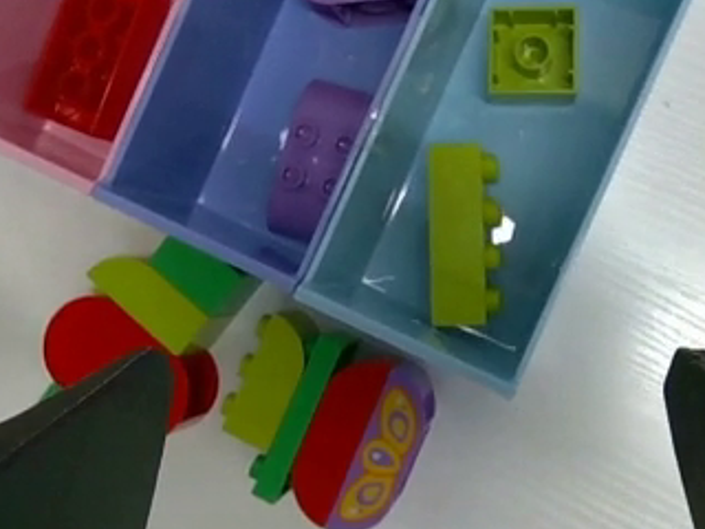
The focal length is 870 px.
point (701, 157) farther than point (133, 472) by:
7.1in
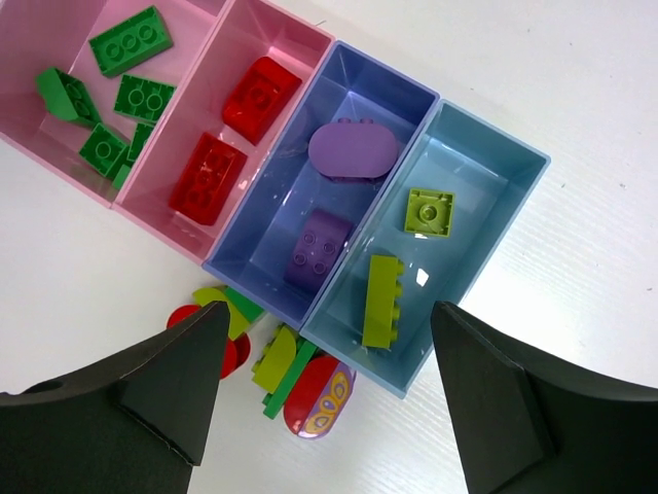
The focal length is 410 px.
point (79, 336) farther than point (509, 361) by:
10.0in
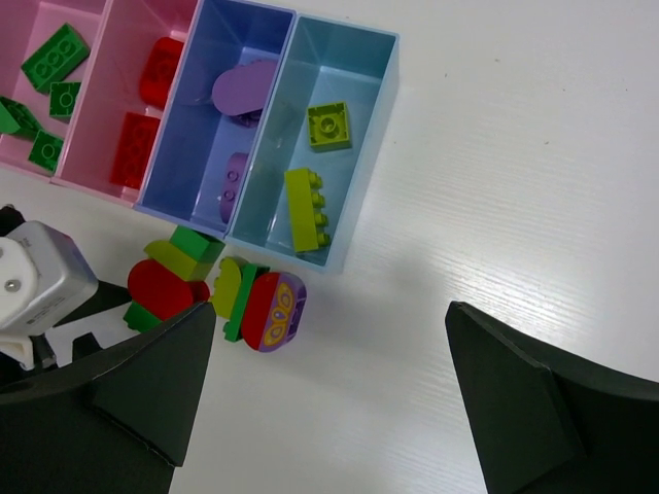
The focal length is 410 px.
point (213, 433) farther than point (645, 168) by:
1.8in
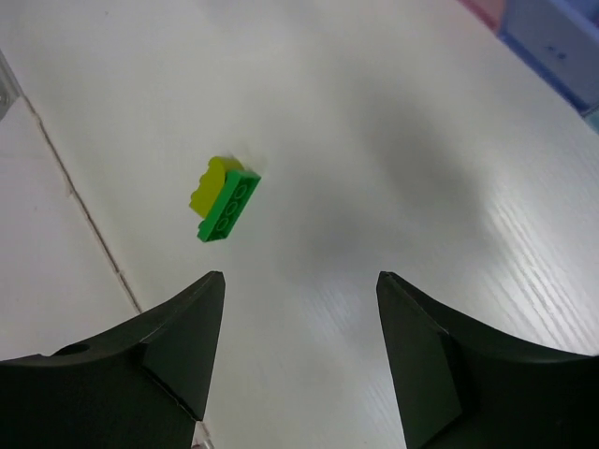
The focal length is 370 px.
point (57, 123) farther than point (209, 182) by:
3.9in
